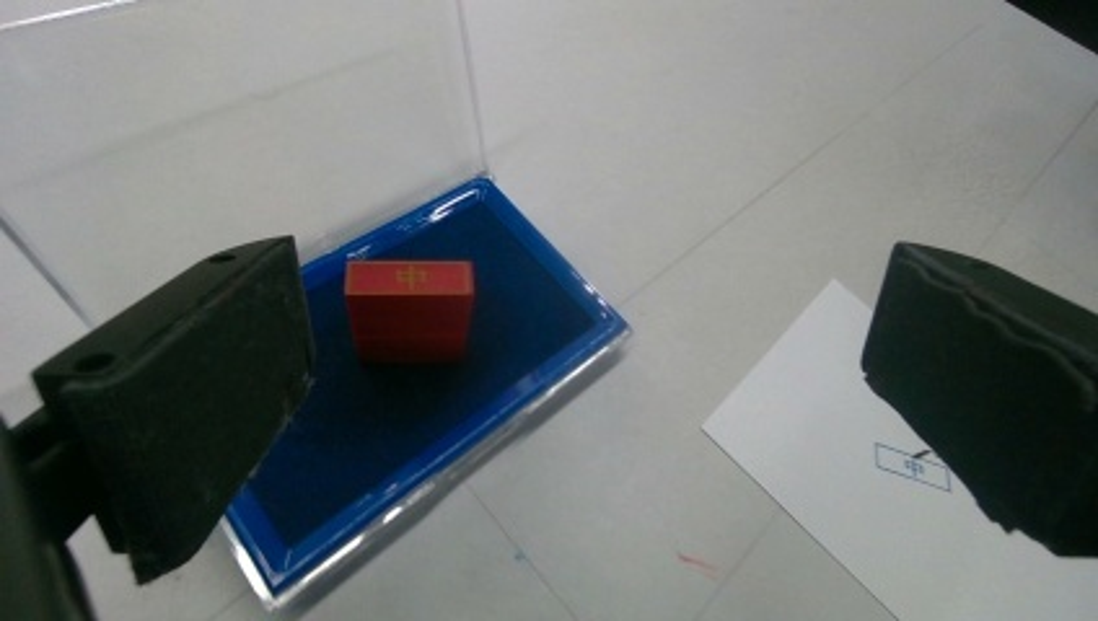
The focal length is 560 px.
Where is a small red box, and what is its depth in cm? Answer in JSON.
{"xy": [407, 309], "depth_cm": 14.9}
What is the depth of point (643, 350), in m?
0.21
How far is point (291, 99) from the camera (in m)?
0.24
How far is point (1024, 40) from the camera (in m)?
0.41
